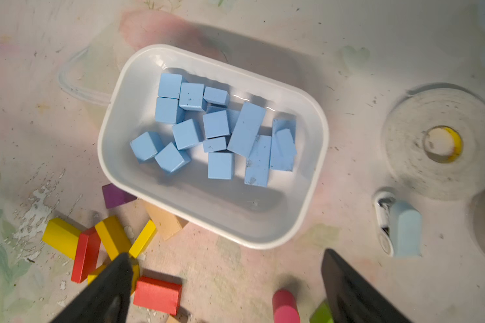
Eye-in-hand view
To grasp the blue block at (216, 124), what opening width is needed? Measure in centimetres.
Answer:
Around 3.2 centimetres, I'd say.
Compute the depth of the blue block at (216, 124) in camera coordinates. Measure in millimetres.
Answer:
Close to 289 millimetres.
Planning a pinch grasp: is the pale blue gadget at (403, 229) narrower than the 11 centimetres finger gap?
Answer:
yes
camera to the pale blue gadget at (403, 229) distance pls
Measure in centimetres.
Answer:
Somewhere near 23.2 centimetres.
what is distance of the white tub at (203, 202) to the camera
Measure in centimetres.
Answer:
It's roughly 29.3 centimetres from the lens.
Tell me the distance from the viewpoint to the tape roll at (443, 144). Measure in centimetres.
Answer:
Approximately 26.6 centimetres.
